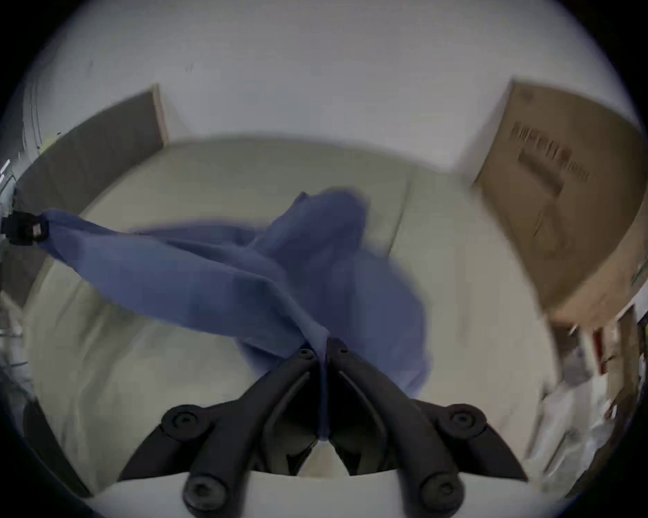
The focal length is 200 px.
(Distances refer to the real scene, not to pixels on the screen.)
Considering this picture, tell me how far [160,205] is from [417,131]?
2.769ft

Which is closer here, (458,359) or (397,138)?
(458,359)

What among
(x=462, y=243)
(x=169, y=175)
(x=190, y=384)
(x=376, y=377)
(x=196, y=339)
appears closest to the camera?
(x=376, y=377)

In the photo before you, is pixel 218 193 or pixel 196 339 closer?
pixel 196 339

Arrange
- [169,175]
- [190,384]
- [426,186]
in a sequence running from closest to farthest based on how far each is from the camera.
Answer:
1. [190,384]
2. [426,186]
3. [169,175]

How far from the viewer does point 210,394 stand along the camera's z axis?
168 millimetres

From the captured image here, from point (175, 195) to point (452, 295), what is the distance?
2.175 feet

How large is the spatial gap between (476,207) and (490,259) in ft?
0.542

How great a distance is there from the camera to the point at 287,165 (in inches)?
18.53

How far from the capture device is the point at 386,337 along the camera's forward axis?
206 mm

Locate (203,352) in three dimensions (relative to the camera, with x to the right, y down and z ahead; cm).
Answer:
(-15.0, 11.7, 19.8)

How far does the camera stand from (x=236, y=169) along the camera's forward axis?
1.553 feet

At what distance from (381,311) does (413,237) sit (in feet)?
0.498

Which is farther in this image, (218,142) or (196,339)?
(218,142)

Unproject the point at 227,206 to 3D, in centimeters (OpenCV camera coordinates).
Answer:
(-20.3, -11.2, 37.3)

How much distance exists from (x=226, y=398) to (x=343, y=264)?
0.741ft

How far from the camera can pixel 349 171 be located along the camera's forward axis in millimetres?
442

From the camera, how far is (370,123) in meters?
0.574

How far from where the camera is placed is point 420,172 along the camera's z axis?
1.476ft

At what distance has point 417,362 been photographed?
7.32 inches

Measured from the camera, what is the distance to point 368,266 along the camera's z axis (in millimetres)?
265

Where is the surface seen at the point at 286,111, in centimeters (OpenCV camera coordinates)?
(-14.1, -56.6, 60.8)

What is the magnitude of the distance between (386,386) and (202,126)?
1.141 m
